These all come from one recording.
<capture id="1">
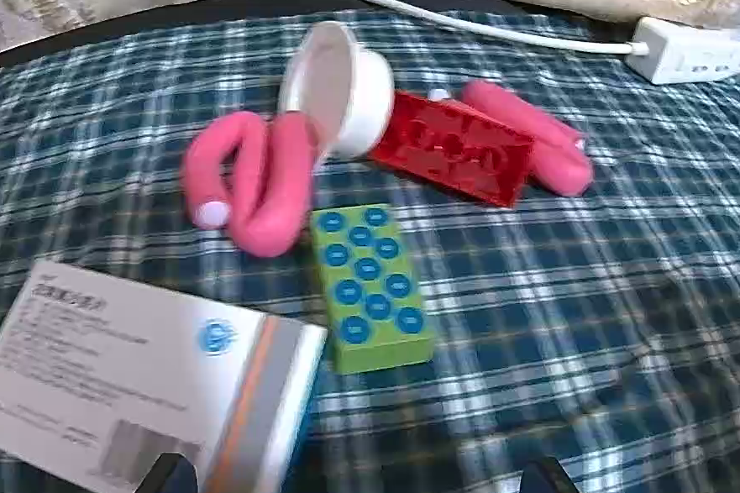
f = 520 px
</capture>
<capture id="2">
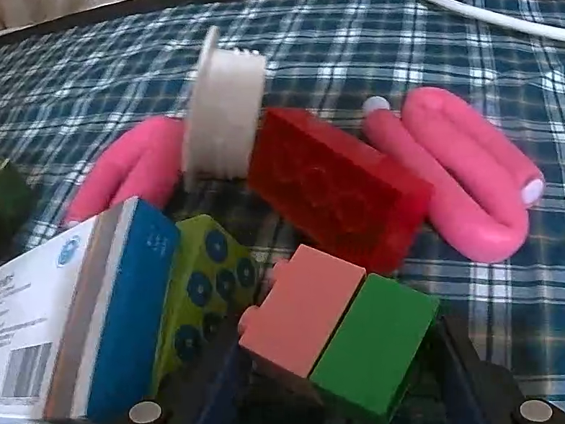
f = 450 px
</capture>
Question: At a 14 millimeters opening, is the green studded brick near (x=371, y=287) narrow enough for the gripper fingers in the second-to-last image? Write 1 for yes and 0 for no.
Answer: 0

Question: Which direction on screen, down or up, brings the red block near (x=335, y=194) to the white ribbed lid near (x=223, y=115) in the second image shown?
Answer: up

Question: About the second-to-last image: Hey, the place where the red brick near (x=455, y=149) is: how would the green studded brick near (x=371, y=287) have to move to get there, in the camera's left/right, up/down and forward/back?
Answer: 35 millimeters right, 59 millimeters up, 34 millimeters forward

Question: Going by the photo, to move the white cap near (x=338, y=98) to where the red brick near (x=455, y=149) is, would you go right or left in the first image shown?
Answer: right

